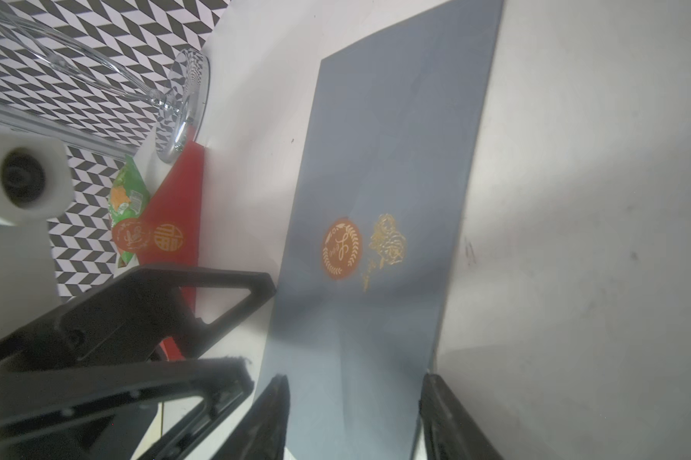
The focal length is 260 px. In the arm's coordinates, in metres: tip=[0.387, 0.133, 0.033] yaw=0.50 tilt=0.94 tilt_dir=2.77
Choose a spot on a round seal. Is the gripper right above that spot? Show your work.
Round seal: pixel (341, 246)
Going straight down, the gripper lands at: (374, 374)
Offset right in the picture ≈ -0.019 m
Offset up in the picture ≈ 0.053 m
Picture right, in the arm's axes = (cos(yaw), sin(yaw)) = (cos(0.50), sin(0.50)) = (0.878, 0.479)
Picture up, in the arm's axes = (-sin(yaw), cos(yaw)) = (-0.479, 0.878)
Move = offset right × picture right + offset up × picture up = -0.019 × (0.878, 0.479) + 0.053 × (-0.479, 0.878) = (-0.042, 0.037) m
Target = tip + move = (0.387, 0.133) + (-0.042, 0.037) = (0.345, 0.170) m
Length of the move = √((-0.042)² + 0.037²) = 0.056 m
Lined up (within 0.02 m)? 0.056 ≥ 0.02, so no
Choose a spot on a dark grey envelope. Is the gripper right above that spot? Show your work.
Dark grey envelope: pixel (400, 91)
Going straight down, the gripper lands at: (374, 374)
Offset right in the picture ≈ 0.019 m
Offset up in the picture ≈ 0.118 m
Picture right, in the arm's axes = (cos(yaw), sin(yaw)) = (cos(0.50), sin(0.50)) = (0.878, 0.479)
Picture up, in the arm's axes = (-sin(yaw), cos(yaw)) = (-0.479, 0.878)
Move = offset right × picture right + offset up × picture up = 0.019 × (0.878, 0.479) + 0.118 × (-0.479, 0.878) = (-0.040, 0.113) m
Target = tip + move = (0.387, 0.133) + (-0.040, 0.113) = (0.347, 0.246) m
Length of the move = √((-0.040)² + 0.113²) = 0.120 m
Lined up (within 0.02 m)? 0.120 ≥ 0.02, so no
